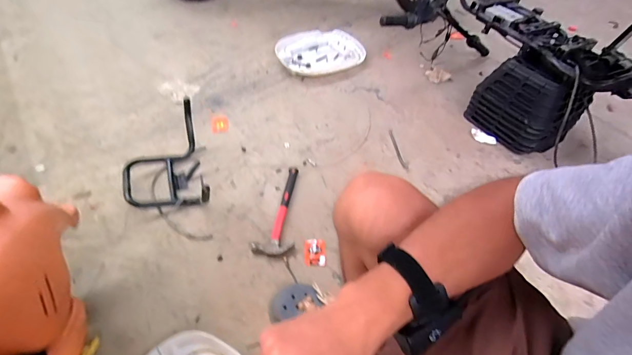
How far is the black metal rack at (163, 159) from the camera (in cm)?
84.9
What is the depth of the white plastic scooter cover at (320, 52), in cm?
133.9
